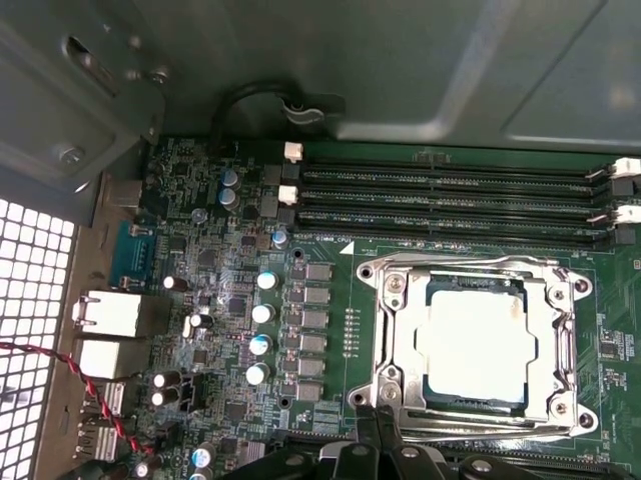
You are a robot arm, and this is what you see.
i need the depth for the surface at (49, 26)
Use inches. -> 4.1 inches
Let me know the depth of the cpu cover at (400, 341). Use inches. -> 6.7 inches
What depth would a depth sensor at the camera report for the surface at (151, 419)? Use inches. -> 7.0 inches
